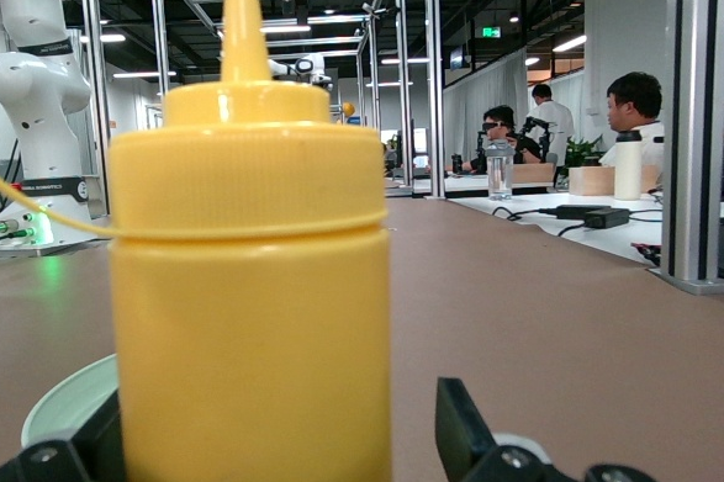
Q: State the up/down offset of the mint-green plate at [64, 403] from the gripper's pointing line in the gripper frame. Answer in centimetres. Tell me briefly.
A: Move 6.7cm down.
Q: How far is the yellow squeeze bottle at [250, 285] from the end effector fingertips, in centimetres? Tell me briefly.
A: approx 9.0cm
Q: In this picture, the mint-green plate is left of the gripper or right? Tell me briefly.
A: For the mint-green plate, it's left.
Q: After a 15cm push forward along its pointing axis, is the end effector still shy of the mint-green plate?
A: no
